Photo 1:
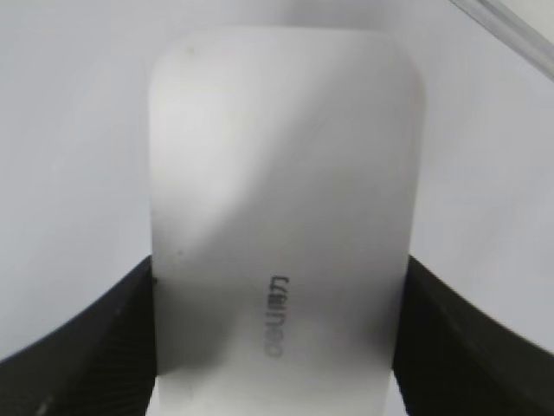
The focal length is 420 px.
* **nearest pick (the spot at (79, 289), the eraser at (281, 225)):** the eraser at (281, 225)
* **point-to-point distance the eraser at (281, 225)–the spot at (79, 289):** 9.1 inches
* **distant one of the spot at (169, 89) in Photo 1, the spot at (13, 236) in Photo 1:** the spot at (13, 236) in Photo 1
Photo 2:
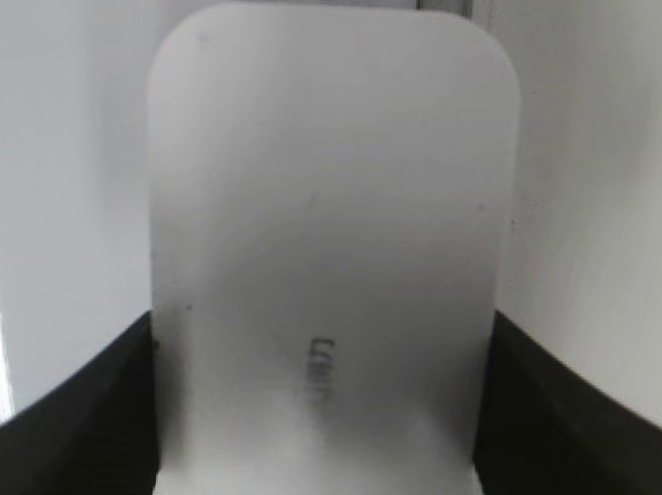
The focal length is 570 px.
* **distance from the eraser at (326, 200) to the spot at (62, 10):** 4.2 inches
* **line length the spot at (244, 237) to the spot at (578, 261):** 4.6 inches
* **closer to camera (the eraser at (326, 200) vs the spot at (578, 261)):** the eraser at (326, 200)
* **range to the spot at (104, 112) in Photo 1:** 10.6 inches
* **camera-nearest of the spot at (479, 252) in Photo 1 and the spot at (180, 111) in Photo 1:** the spot at (180, 111) in Photo 1
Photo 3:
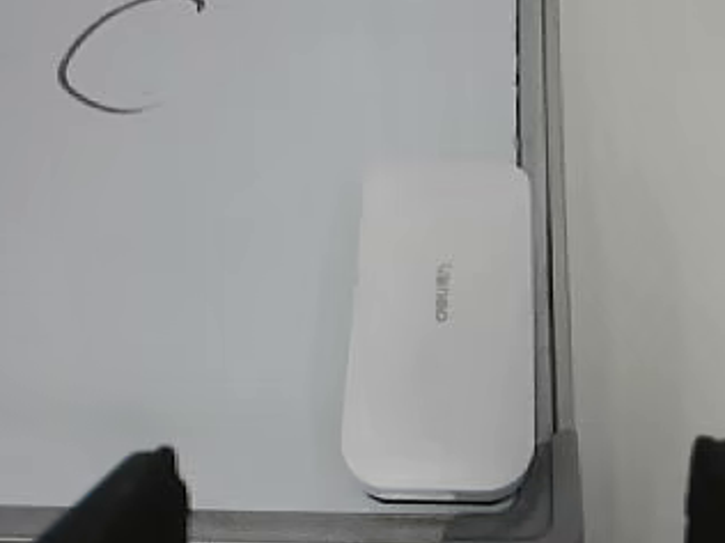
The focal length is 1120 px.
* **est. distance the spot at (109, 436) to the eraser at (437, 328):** 4.7 inches
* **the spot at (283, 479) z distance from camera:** 15.0 inches
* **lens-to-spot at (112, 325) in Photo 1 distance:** 3.2 inches
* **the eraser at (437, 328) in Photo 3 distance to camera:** 15.0 inches
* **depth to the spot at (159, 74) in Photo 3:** 19.3 inches
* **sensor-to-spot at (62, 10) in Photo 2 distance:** 5.9 inches
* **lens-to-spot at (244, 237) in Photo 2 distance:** 3.7 inches
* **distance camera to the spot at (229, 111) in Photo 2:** 3.5 inches
